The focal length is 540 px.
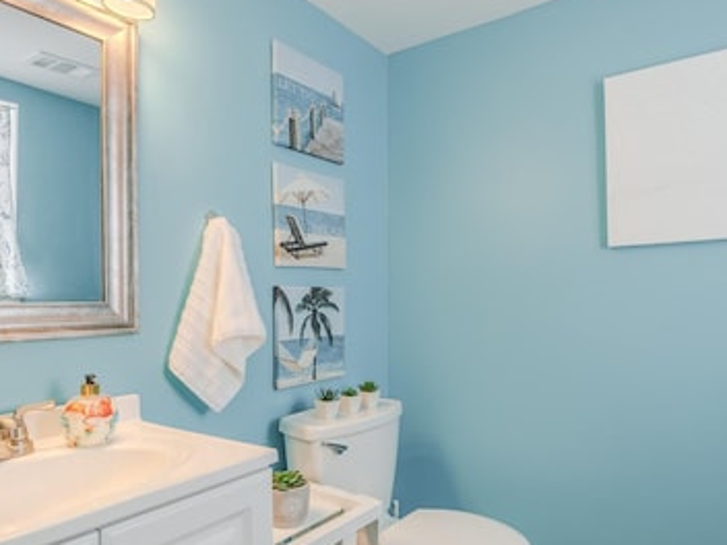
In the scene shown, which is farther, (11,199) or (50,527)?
(11,199)

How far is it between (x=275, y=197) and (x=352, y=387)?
740mm

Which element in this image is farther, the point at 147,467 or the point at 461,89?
the point at 461,89

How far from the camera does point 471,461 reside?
198cm

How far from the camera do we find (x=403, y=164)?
7.38 ft

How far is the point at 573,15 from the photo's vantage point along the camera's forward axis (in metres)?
1.82

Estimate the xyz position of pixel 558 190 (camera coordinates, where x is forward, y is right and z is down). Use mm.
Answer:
(1827, 689, -282)

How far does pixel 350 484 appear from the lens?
5.51 feet

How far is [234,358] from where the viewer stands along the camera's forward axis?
1540 millimetres

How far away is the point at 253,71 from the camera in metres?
1.77

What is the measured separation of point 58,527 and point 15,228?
74cm

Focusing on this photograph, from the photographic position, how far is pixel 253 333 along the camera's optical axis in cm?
153

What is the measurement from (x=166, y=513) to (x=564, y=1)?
191 centimetres

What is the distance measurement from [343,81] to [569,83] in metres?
0.82

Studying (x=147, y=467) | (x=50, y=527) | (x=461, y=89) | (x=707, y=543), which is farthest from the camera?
(x=461, y=89)

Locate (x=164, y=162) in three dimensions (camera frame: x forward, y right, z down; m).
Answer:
(1.53, -0.51, -0.28)

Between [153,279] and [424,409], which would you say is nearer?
[153,279]

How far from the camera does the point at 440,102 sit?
2.15 meters

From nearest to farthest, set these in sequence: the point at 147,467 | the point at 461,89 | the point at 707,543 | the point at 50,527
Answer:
the point at 50,527
the point at 147,467
the point at 707,543
the point at 461,89

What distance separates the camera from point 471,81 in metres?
2.07

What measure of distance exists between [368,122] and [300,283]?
764 millimetres

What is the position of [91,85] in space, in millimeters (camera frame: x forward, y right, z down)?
(1405, -618, -429)

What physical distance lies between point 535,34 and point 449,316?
1068 millimetres
